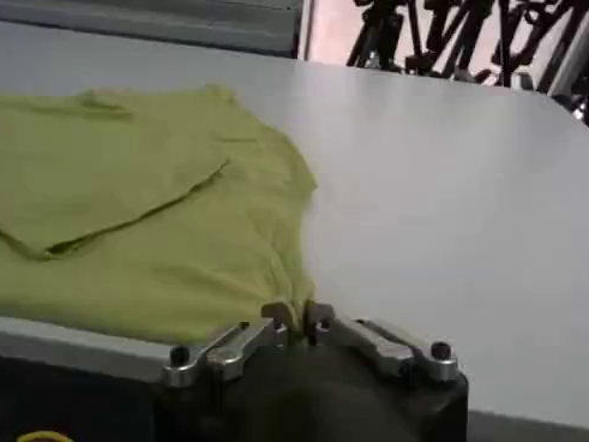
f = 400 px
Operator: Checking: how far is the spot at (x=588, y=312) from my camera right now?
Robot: It's roughly 10.2 inches from the lens.
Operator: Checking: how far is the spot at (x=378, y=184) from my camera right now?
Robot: It's roughly 14.4 inches from the lens.
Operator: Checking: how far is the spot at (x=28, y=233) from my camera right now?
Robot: It's roughly 10.1 inches from the lens.
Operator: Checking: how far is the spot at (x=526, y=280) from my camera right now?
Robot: It's roughly 11.0 inches from the lens.
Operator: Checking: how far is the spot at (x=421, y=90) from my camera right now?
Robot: It's roughly 23.7 inches from the lens.
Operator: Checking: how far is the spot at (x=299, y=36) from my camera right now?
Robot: It's roughly 37.6 inches from the lens.
